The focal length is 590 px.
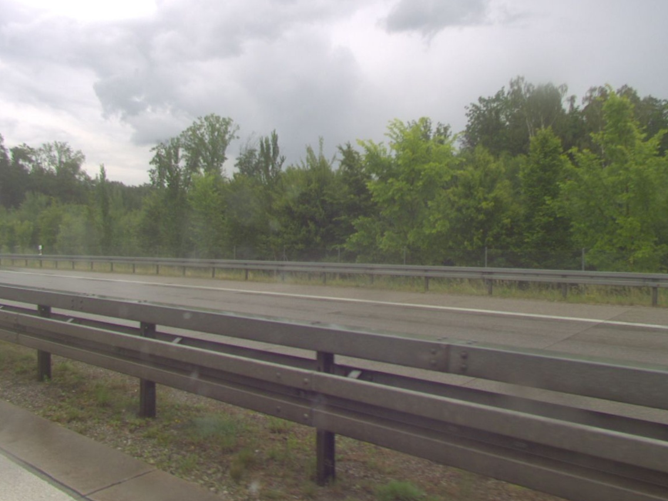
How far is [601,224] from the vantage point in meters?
17.7

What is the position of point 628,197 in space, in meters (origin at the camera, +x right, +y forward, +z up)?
(8.34, 16.78, 1.48)

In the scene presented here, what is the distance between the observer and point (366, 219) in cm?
2409

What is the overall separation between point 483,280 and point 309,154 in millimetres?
10704

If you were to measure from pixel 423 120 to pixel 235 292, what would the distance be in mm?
8974

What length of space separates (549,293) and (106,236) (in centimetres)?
2783

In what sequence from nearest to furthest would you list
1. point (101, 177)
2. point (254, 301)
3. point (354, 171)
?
1. point (254, 301)
2. point (354, 171)
3. point (101, 177)

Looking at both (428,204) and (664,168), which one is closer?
(664,168)

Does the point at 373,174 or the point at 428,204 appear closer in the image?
the point at 428,204

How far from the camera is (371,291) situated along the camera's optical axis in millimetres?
18398

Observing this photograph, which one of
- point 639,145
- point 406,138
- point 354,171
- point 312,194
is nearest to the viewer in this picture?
point 639,145

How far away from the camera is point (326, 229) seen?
79.2 ft

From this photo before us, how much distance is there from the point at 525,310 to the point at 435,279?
4.07 m

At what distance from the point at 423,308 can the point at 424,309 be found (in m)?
0.28

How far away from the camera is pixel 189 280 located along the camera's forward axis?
24345mm

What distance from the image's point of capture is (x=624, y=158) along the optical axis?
57.1ft

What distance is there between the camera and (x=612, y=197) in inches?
679

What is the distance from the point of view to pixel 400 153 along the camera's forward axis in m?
21.4

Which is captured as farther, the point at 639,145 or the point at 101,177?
the point at 101,177

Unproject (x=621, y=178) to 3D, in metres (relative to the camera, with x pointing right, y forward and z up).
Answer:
(8.30, 17.07, 2.01)

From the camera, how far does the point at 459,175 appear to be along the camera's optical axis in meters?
21.4

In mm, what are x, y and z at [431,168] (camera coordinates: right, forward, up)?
(3363, 20284, 2745)

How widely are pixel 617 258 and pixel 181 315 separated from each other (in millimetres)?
12901
